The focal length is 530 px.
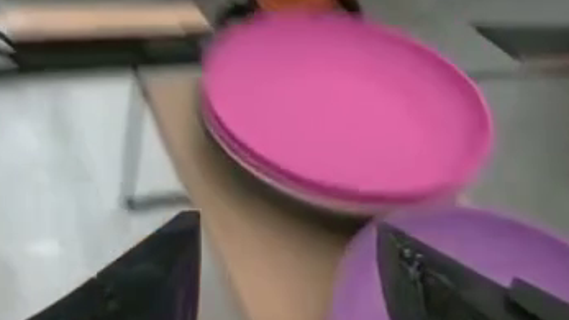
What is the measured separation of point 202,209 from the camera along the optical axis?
12.33 inches

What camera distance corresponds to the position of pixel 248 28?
39.4 cm

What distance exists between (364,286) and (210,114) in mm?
134

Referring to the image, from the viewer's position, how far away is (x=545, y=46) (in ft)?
10.41

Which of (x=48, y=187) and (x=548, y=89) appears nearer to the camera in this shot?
(x=48, y=187)

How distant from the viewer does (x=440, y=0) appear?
3.37 metres

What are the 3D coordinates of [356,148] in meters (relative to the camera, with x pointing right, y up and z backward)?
(0.045, 0.008, -0.344)

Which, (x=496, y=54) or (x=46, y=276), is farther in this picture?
(x=496, y=54)

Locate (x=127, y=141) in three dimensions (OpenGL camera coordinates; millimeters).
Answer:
(-169, 19, -555)

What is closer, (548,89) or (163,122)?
(163,122)

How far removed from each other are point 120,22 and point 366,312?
0.59 m

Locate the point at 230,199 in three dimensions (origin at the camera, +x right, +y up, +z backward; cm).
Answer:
(-3.4, -2.4, -32.4)

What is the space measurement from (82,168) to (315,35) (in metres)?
0.27

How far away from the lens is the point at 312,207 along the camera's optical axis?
30.6 centimetres

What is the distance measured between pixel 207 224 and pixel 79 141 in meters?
0.29

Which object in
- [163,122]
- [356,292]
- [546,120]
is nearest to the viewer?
[356,292]

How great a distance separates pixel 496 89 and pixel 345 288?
105.29 inches

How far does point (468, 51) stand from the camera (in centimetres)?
288.9

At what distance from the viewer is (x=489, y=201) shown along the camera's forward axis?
2.02 m

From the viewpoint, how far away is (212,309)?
1.411ft

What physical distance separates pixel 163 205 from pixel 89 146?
10.9 cm

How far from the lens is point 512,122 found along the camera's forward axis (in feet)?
8.19

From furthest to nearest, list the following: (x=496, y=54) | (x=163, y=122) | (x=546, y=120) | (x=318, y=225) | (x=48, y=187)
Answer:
(x=496, y=54), (x=546, y=120), (x=48, y=187), (x=163, y=122), (x=318, y=225)
